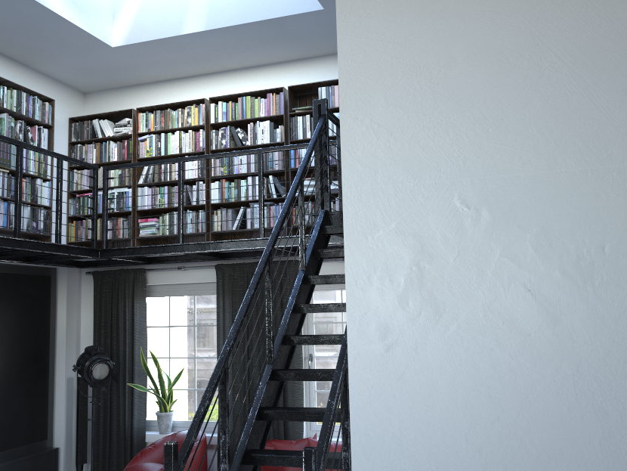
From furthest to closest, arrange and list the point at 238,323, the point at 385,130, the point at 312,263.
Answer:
the point at 312,263, the point at 238,323, the point at 385,130

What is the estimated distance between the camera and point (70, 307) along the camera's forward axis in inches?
297

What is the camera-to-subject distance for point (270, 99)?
22.7 ft

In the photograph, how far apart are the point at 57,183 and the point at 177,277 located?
1.77 metres

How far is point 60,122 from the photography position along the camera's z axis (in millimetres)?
7545

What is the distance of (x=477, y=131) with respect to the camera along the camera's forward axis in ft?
6.08

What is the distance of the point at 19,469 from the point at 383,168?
247 inches

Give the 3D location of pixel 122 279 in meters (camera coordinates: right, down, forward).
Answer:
(-2.12, 0.49, 7.43)

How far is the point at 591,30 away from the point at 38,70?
6.71 meters

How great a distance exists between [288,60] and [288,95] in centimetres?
55

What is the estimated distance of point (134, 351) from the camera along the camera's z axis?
7.33m

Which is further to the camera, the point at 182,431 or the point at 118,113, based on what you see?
the point at 118,113

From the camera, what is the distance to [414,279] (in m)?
1.87

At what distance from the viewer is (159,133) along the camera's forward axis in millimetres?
7367

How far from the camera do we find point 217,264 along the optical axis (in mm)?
7085

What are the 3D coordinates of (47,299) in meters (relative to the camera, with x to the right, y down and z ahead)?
(-2.92, 0.70, 7.35)

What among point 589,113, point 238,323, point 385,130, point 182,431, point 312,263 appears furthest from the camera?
point 182,431

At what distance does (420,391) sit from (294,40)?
5364 millimetres

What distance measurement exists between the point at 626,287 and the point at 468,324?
1.32 ft

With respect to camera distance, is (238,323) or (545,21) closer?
(545,21)

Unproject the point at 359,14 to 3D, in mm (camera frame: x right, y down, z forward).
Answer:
(139, -662, 2000)

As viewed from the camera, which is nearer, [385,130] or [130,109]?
[385,130]

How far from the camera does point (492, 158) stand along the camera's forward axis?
6.01 ft
